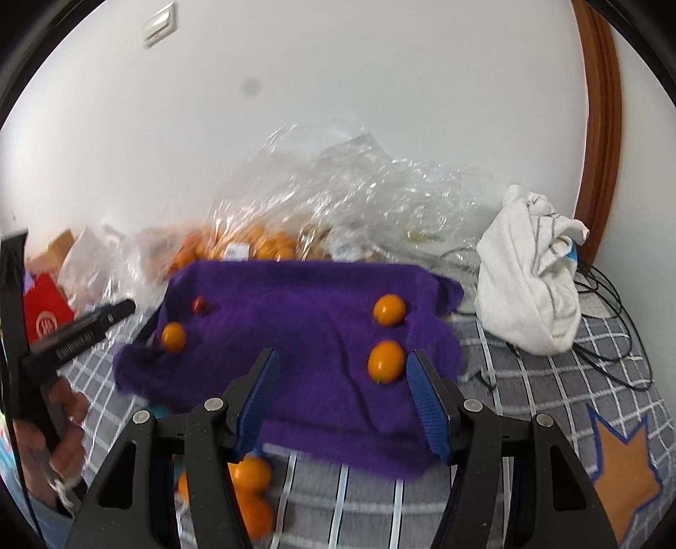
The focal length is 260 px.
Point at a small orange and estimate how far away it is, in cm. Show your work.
Pixel: (385, 361)
Edges: (383, 383), (389, 340)
Size in the image = sqrt((389 - 383)^2 + (383 - 340)^2) = 43 px
Physical size ≈ 3.8 cm
Distance = focal length * physical size / size in the image = 260 * 3.8 / 43 = 23.0 cm
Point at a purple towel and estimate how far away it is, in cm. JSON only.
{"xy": [311, 311], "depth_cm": 29.8}
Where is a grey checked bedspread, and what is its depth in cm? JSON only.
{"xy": [327, 506], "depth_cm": 14.2}
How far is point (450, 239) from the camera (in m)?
0.35
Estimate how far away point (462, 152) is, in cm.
34.5
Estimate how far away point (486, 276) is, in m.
0.26
